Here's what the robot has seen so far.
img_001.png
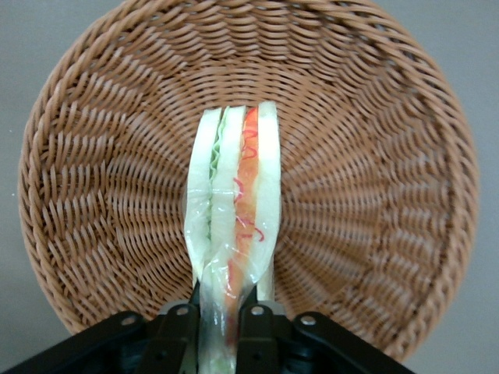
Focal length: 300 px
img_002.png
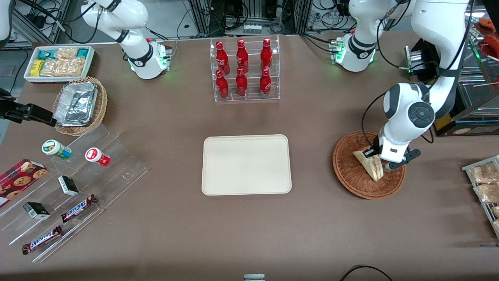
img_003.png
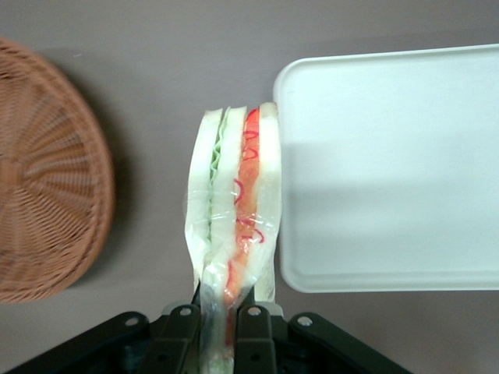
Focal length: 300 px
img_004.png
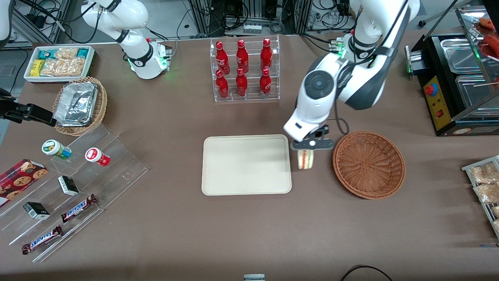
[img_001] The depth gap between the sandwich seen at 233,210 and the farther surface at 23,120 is 9.1 cm.
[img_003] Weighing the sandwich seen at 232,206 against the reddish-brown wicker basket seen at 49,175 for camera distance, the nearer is the sandwich.
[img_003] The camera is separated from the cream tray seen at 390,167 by 33.6 cm.
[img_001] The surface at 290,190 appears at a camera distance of 22.9 cm.
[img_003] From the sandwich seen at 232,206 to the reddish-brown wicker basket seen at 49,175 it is 30.8 cm.
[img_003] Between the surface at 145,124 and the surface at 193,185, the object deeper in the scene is the surface at 145,124.
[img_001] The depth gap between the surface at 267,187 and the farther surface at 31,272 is 10.9 cm.
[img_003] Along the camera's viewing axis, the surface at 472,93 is 31.5 cm out.
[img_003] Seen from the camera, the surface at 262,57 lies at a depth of 32.7 cm.
